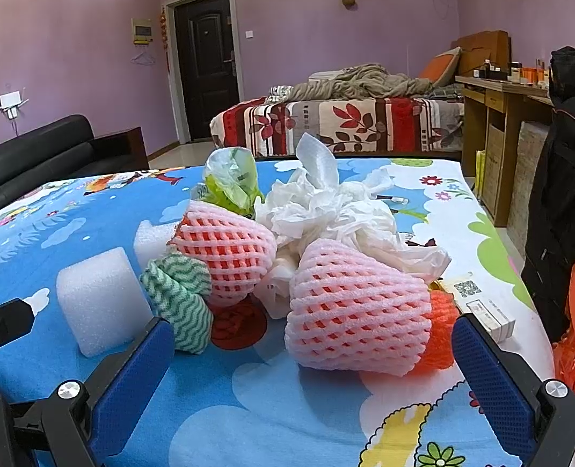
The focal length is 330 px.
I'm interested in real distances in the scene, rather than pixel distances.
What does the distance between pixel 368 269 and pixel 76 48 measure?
357.6cm

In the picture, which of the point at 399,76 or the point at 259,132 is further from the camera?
the point at 399,76

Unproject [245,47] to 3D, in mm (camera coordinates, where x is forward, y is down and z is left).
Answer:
(3527, -2231, 550)

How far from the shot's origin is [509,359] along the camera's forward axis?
0.073 m

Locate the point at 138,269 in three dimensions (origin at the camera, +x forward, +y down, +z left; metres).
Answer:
(0.339, 0.040, 0.165)

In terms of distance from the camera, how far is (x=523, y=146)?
1.123 m

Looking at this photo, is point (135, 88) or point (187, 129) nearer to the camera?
point (135, 88)

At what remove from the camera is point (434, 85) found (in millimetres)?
2542

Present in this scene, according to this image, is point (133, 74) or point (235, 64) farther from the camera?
point (235, 64)

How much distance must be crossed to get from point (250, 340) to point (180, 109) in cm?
453.0

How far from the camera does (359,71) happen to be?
2908 millimetres

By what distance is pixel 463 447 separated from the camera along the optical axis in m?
0.128

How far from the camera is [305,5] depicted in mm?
3111

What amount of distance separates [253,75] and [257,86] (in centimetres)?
14.7

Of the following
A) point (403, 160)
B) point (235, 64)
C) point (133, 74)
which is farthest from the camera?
point (235, 64)

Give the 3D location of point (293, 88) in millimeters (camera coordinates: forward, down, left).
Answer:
(2593, -1215, -39)

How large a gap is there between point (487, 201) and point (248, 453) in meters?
1.827

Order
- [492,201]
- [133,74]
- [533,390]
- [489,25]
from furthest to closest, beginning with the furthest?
1. [133,74]
2. [489,25]
3. [492,201]
4. [533,390]

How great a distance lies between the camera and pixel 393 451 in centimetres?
13.8

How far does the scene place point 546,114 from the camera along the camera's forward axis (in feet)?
3.489

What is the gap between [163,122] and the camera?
12.901 ft

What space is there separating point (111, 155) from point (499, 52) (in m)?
3.061

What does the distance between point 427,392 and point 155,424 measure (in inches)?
6.49
